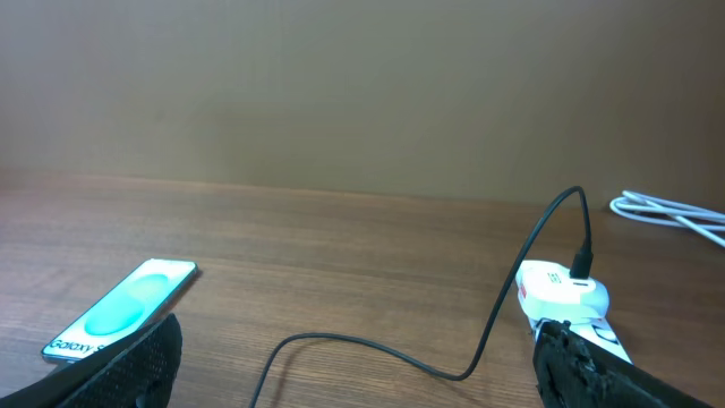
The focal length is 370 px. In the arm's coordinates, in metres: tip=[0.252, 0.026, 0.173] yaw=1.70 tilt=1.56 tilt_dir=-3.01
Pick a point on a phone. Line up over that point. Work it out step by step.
Phone: at (129, 305)
Spot straight below the gripper: below the image
Error right in the image ≈ -0.228 m
Error up in the image ≈ 0.214 m
Image right, in the arm's axes = (cos(yaw), sin(yaw)) = (cos(1.70), sin(1.70)) = (-0.129, 0.992)
Image up, in the arm's axes = (-sin(yaw), cos(yaw)) = (-0.992, -0.129)
Move = error right × image right + error up × image up = -0.228 × (-0.129, 0.992) + 0.214 × (-0.992, -0.129) = (-0.183, -0.254) m
Target = tip + move = (0.252, 0.026) + (-0.183, -0.254) = (0.069, -0.228) m
Distance to move = √((-0.183)² + (-0.254)²) = 0.313 m
Lined up before the move (within 0.02 m)? 0.313 ≥ 0.02, so no
